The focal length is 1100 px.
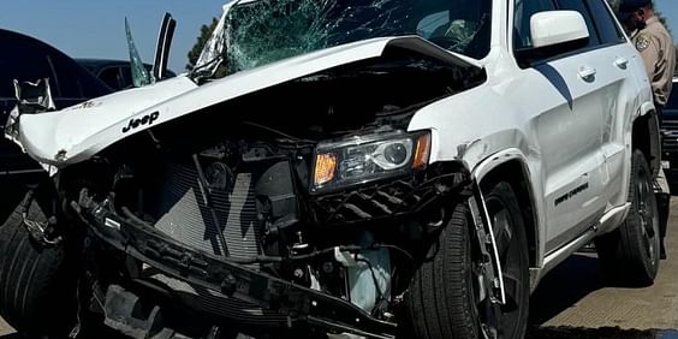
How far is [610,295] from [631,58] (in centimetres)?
145

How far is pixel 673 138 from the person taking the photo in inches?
607

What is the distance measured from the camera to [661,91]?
797 cm

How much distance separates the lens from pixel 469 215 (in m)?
4.02

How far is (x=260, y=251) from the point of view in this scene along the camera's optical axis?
12.8ft

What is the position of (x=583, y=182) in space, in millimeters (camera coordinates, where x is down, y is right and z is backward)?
(61, 1179, -5293)

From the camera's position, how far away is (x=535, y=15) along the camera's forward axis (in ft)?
16.2

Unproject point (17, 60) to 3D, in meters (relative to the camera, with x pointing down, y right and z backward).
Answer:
(-0.80, -2.36, -8.15)

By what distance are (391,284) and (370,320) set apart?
0.63ft

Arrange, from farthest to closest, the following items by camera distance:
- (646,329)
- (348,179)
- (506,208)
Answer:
1. (646,329)
2. (506,208)
3. (348,179)

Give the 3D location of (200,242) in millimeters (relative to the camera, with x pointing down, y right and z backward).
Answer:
(265, -506, -4034)

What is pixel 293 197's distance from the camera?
3799 millimetres

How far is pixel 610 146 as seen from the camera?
5875 millimetres

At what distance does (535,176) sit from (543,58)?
31.1 inches

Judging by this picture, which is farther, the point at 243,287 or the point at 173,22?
the point at 173,22

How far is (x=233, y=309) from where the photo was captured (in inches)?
155

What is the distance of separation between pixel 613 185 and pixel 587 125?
0.57m

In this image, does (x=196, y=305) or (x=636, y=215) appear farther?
(x=636, y=215)

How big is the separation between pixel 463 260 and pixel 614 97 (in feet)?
8.02

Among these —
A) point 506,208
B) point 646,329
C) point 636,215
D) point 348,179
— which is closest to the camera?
point 348,179

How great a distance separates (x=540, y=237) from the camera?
4.69 m

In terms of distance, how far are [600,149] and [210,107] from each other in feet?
8.30

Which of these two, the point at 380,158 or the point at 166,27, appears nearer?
the point at 380,158
